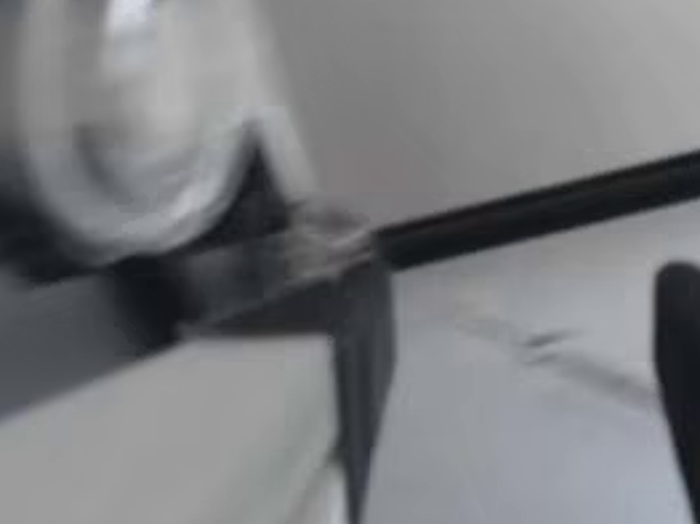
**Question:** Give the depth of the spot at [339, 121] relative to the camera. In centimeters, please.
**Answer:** 81.3 cm.

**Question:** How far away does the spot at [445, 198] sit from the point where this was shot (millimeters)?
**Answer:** 811 mm.

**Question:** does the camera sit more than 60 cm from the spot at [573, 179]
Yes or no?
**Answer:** Yes.

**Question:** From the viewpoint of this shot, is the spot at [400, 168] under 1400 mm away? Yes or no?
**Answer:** Yes.

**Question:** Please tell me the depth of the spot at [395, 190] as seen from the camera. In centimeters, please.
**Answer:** 81.6 cm.

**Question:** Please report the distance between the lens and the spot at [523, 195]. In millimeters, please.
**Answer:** 792 mm.

